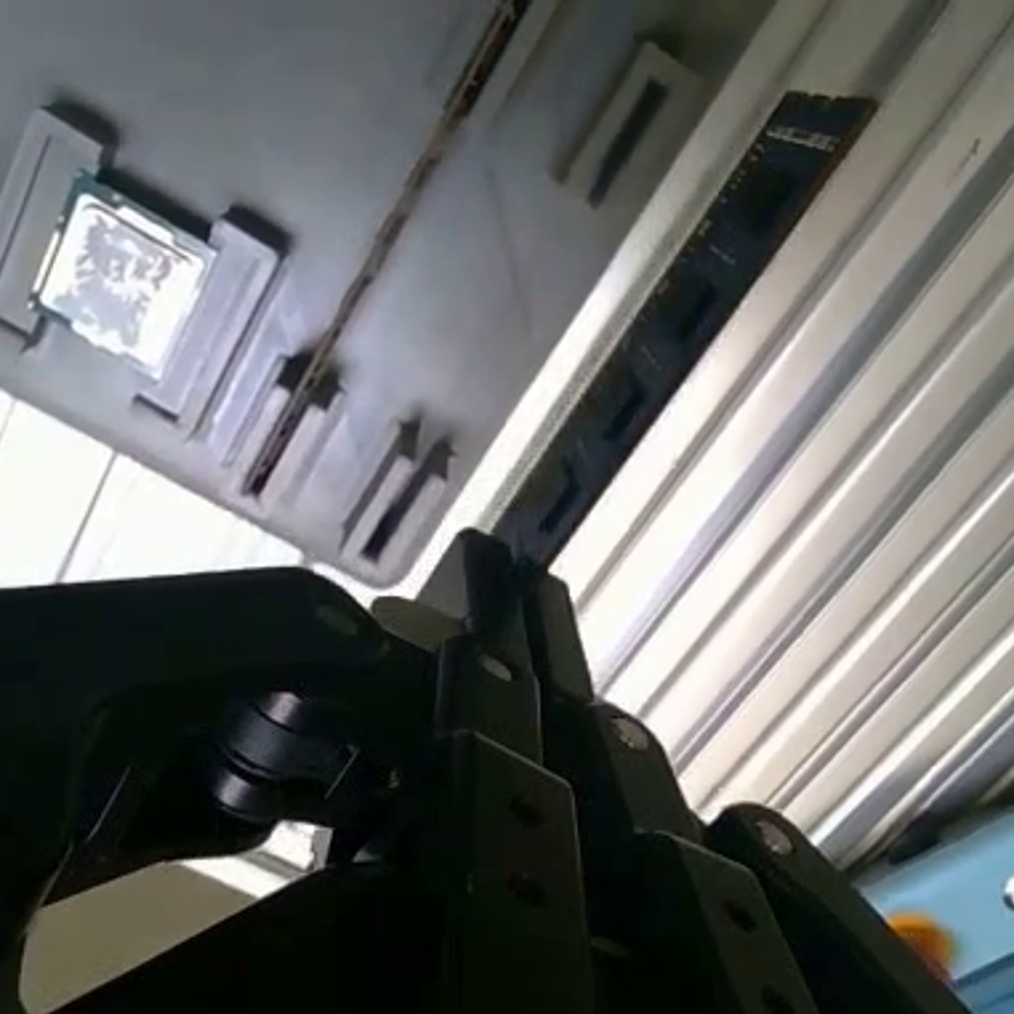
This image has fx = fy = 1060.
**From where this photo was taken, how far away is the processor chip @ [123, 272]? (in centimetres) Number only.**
26

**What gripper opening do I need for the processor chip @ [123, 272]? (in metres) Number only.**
0.04

